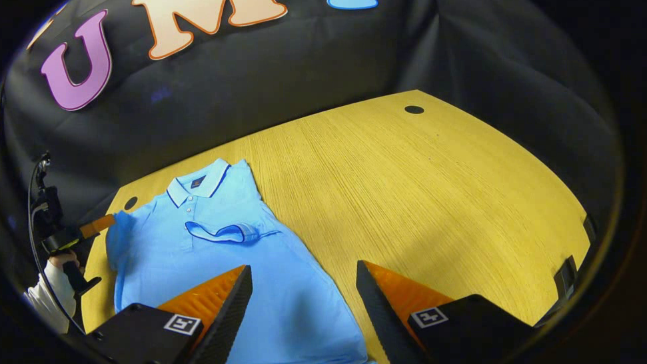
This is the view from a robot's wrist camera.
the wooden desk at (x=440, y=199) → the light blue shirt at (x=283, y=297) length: 10.7 inches
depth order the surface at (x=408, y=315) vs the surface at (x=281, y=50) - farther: the surface at (x=281, y=50)
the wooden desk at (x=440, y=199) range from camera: 11.7 inches
